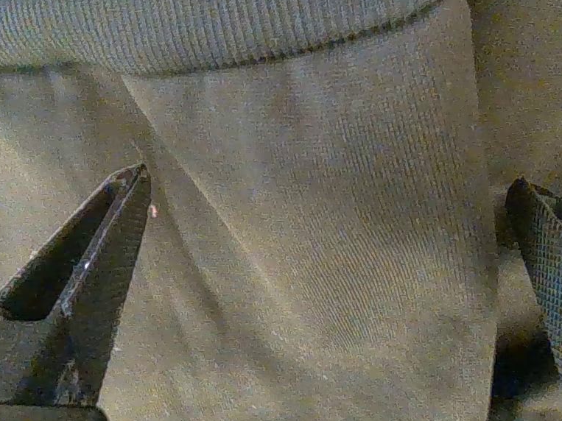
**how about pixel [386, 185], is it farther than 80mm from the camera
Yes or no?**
Yes.

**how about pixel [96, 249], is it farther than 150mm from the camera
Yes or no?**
No.

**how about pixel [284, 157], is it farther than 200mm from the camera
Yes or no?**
No.

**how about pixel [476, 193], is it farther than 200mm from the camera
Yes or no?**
No.

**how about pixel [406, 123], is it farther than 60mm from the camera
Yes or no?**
Yes.

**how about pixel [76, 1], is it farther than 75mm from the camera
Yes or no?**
Yes.

